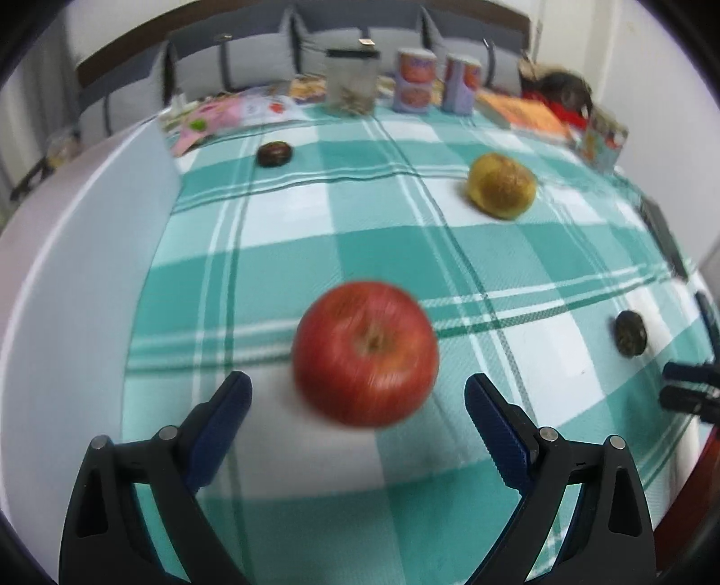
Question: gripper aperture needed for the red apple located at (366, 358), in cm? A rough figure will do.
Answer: 6 cm

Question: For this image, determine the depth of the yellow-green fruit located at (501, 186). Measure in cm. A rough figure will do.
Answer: 20 cm

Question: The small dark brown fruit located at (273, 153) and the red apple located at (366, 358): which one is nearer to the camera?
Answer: The red apple

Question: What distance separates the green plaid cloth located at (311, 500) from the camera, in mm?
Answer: 110 mm

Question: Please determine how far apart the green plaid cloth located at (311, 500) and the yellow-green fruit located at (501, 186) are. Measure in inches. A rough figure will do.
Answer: 10 in

